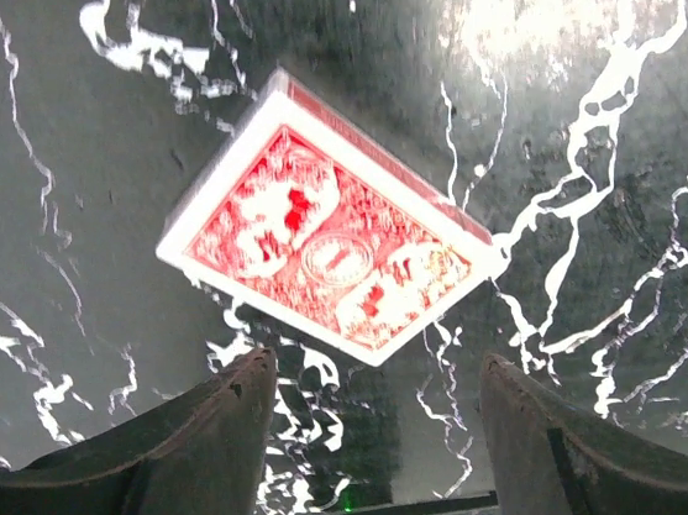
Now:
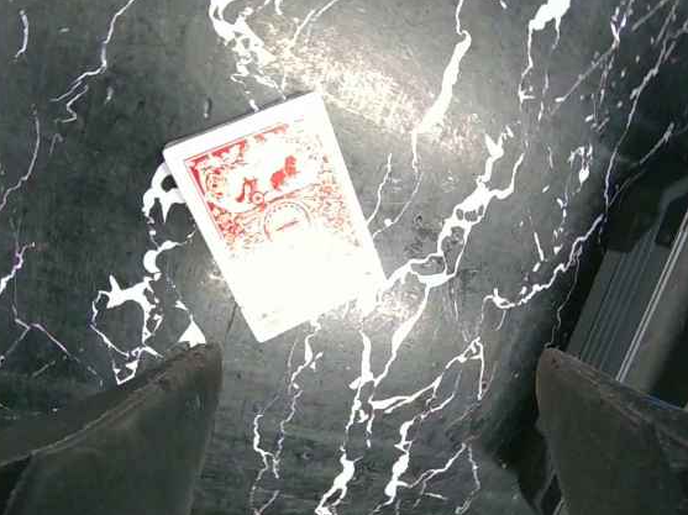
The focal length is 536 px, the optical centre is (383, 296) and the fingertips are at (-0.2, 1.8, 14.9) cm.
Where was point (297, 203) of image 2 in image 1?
[334, 235]
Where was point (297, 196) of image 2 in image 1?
[329, 228]
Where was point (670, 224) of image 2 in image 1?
out of view
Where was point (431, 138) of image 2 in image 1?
[500, 26]
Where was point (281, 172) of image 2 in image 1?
[292, 213]
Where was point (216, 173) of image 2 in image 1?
[223, 250]
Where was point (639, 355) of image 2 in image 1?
out of view
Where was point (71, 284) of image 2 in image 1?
[181, 360]
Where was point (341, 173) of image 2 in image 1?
[369, 173]
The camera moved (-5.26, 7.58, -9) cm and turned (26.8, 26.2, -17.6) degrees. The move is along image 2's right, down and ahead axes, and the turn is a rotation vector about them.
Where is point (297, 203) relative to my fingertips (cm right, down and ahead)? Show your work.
Match in image 1: (334, 235)
Lens distortion: small
Corrected for the turn = (334, 235) rotated by (-26.8, -26.2, 17.6) degrees = (27, 446)
Parallax in x = 27 − 297 = -270 px
Pixels from centre = 27 − 383 = -356 px
Depth = (focal length × move right − pixels from centre × move ahead) ÷ parallax = (536 × (-5.26) − (-356) × (-9)) ÷ (-270) = (-2819.36 − 3204) ÷ (-270) = -6023.36 ÷ (-270) = 22.3 cm
Right of the camera = (x − centre x) × depth ÷ focal length = (297 − 383) × 22.3 ÷ 536 = -3.6 cm
Down from the camera = (y − centre y) × depth ÷ focal length = (203 − 296) × 22.3 ÷ 536 = -3.9 cm
Offset = (right, down, depth) − fingertips = (-3.6, -3.9, 22.3) − (-0.2, 1.8, 14.9) = (-3.4, -5.7, 7.4) cm
Would closing now pinch that exact spot? no
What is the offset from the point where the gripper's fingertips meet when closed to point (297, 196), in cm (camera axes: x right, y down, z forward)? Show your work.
Match in image 1: (329, 228)
Lens distortion: small
Corrected for the turn = (329, 228) rotated by (-26.8, -26.2, 17.6) degrees = (24, 436)
Parallax in x = 24 − 297 = -273 px
Pixels from centre = 24 − 383 = -359 px
Depth = (focal length × move right − pixels from centre × move ahead) ÷ parallax = (536 × (-5.26) − (-359) × (-9)) ÷ (-273) = (-2819.36 − 3231) ÷ (-273) = -6050.36 ÷ (-273) = 22.2 cm
Right of the camera = (x − centre x) × depth ÷ focal length = (297 − 383) × 22.2 ÷ 536 = -3.6 cm
Down from the camera = (y − centre y) × depth ÷ focal length = (196 − 296) × 22.2 ÷ 536 = -4.1 cm
Offset = (right, down, depth) − fingertips = (-3.6, -4.1, 22.2) − (-0.2, 1.8, 14.9) = (-3.4, -5.9, 7.3) cm
Would closing now pinch that exact spot? no
